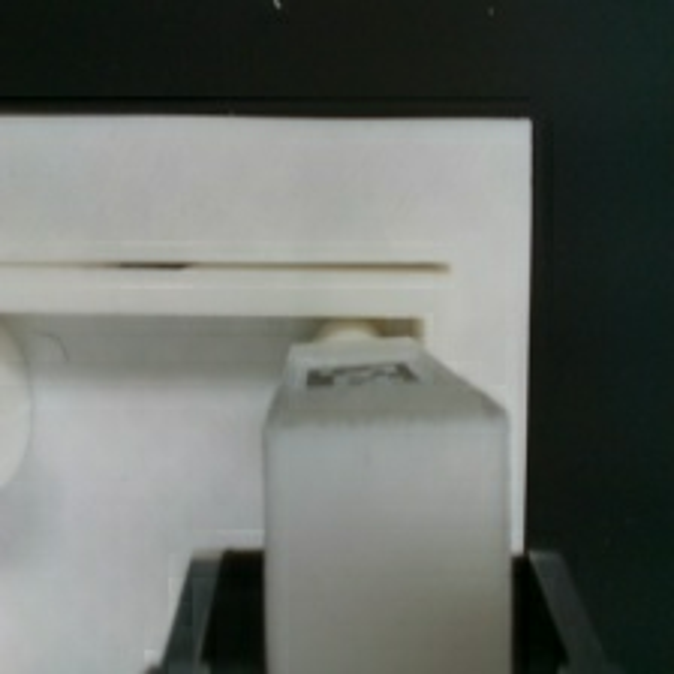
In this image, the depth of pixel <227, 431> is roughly 151 mm.
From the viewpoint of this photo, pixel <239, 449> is 151 mm away.
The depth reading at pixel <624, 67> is 148 mm.
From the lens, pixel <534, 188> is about 149 mm away.
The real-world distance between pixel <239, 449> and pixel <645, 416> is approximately 132 mm.
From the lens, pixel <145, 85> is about 145 mm away.
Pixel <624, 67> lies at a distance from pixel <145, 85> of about 147 mm.
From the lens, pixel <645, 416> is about 155 mm away.
